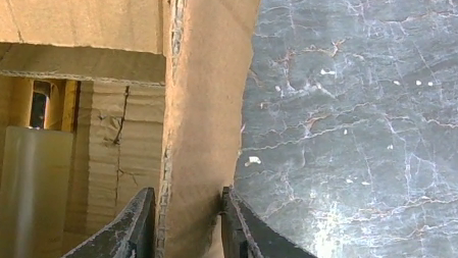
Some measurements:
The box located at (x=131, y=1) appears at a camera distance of 14.6 cm.
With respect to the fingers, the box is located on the left.
